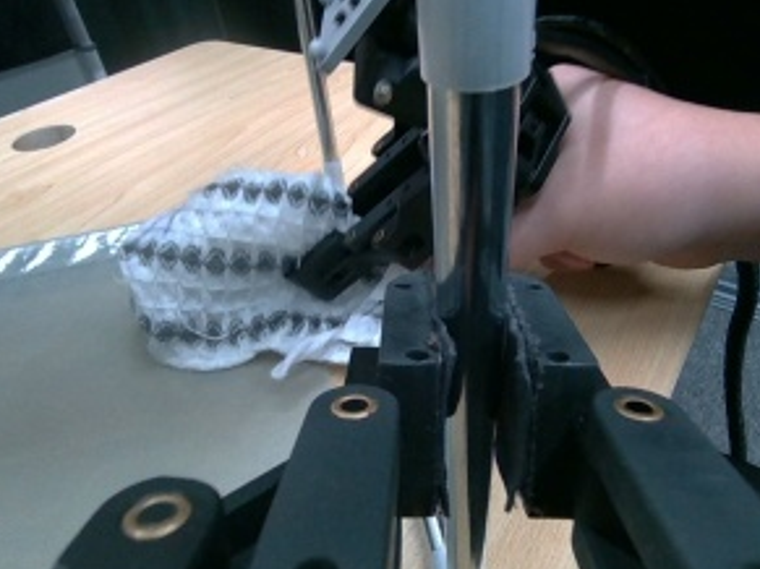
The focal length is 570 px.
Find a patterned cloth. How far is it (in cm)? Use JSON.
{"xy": [225, 270], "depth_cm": 24.7}
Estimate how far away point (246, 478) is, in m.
0.214
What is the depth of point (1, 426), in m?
0.241
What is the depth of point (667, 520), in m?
0.054
